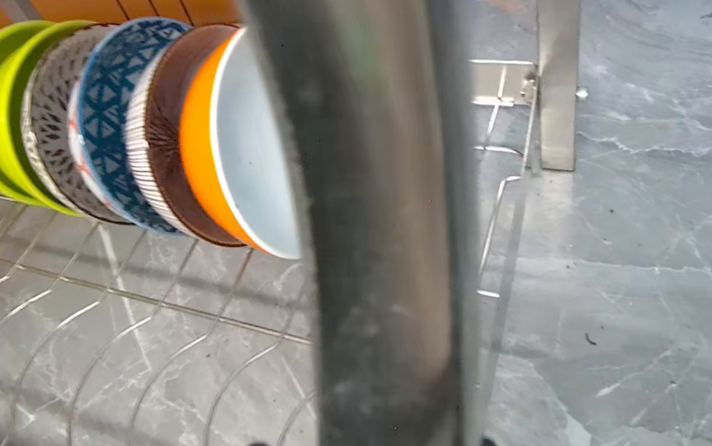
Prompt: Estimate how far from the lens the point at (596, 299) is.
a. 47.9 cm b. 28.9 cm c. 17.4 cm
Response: b. 28.9 cm

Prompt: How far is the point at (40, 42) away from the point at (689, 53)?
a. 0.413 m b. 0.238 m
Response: a. 0.413 m

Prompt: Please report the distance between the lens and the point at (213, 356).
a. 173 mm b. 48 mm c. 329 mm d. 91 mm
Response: c. 329 mm

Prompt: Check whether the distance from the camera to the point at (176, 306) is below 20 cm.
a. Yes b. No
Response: b. No

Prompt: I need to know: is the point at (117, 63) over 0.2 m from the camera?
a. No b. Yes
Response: b. Yes

